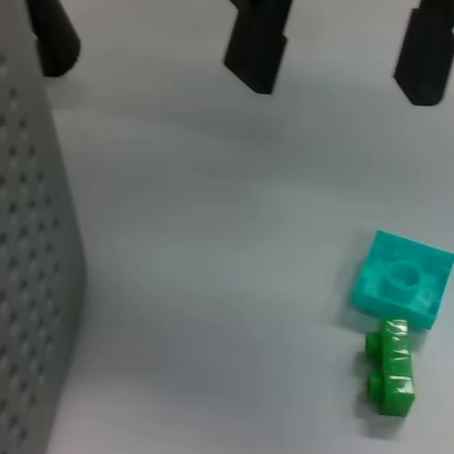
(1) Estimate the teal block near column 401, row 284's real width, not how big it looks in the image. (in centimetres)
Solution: 3.1
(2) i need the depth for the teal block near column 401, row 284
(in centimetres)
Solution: 25.7
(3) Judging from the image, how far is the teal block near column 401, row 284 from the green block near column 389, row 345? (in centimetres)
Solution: 3.2
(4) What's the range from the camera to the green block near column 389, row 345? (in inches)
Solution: 9.2
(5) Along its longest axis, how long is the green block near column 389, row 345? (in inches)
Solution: 1.3
